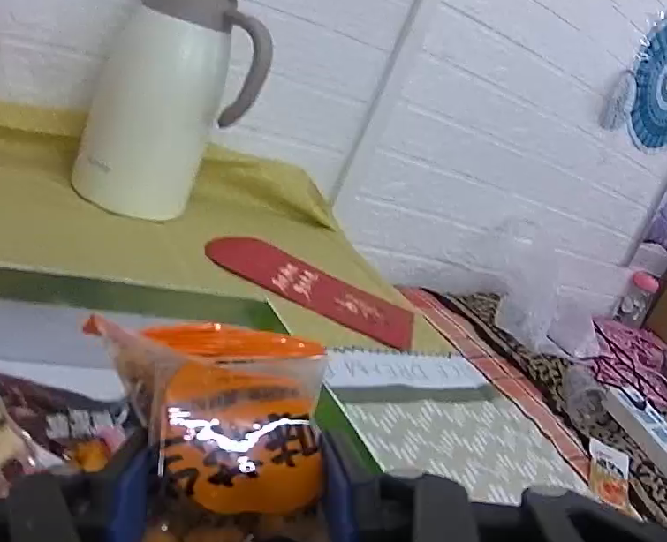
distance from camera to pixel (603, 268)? Somewhere near 1.393 meters.
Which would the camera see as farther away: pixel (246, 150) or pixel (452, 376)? Farther: pixel (246, 150)
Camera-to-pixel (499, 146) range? Close to 1.043 meters.
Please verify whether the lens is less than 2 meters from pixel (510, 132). Yes.
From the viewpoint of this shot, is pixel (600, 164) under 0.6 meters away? No.
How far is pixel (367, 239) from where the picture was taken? Estimated at 1.007 meters.
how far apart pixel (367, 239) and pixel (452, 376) approx 0.415 meters
